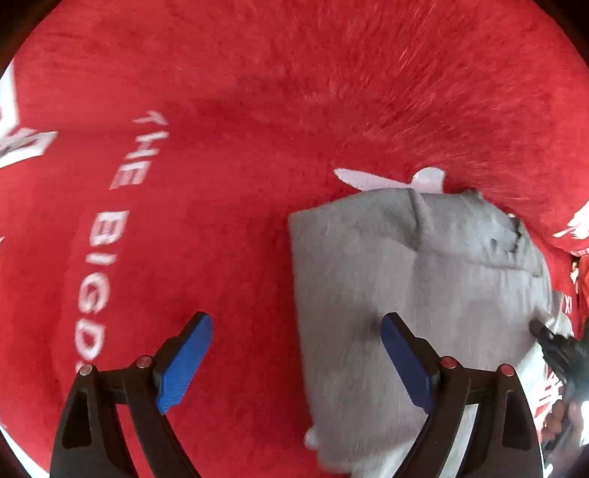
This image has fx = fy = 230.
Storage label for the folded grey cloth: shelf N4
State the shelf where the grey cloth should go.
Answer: The grey cloth should go on shelf N4.
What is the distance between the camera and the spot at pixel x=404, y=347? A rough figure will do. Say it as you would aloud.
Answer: Eight centimetres
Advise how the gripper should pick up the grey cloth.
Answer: Pinch a fold gently and lift slowly
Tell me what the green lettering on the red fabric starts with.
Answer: The lettering on the red fabric is white, not green, and it appears to start with "THE".
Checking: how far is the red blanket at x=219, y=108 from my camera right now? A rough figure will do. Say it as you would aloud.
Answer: Thirteen centimetres
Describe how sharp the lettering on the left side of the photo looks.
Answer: Slightly blurry
